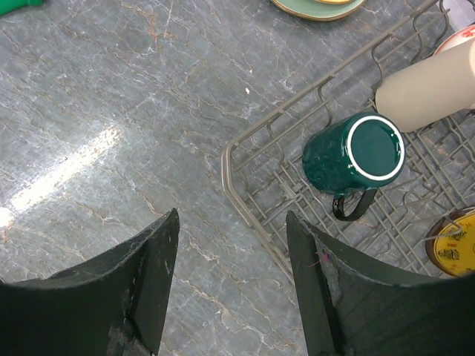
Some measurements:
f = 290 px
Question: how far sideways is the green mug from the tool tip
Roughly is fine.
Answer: 12 cm right

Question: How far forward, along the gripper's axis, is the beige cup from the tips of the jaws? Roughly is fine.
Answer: 21 cm

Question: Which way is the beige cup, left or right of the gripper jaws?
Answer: right

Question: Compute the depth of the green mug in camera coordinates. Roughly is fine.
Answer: 30 cm

